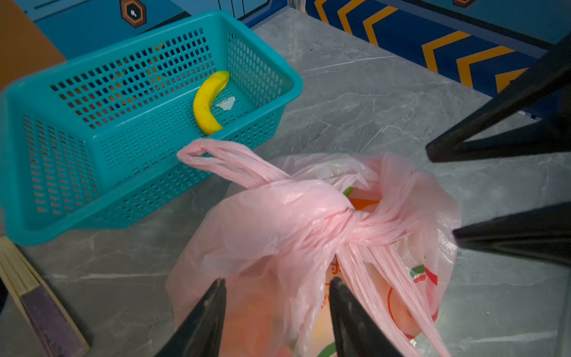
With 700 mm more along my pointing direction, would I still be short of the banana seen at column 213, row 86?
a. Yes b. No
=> b
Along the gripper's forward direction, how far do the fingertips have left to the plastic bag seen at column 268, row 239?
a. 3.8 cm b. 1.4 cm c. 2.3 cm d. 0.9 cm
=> a
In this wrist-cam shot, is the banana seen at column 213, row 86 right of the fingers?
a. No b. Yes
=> a
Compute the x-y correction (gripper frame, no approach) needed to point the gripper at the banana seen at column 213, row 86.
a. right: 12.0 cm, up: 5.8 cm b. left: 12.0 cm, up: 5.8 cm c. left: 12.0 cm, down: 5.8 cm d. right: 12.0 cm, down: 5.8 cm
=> b
